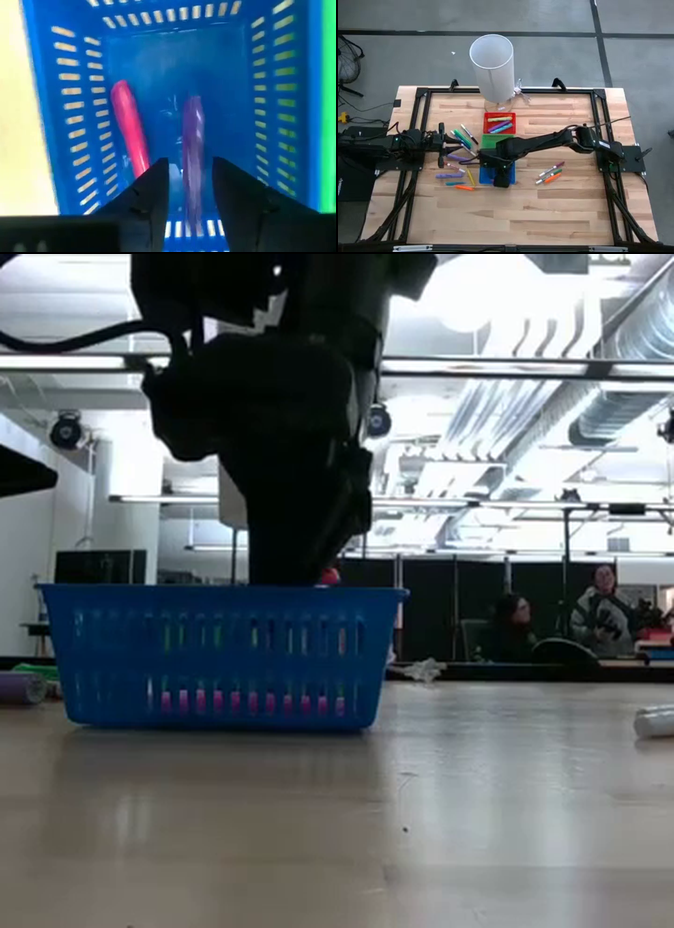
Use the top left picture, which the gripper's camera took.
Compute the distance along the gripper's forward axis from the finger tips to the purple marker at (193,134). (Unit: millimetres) I'd say 37 mm.
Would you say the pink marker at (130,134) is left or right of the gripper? It's left for the pink marker at (130,134).
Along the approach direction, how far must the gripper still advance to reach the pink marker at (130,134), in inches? 1.4 in more.
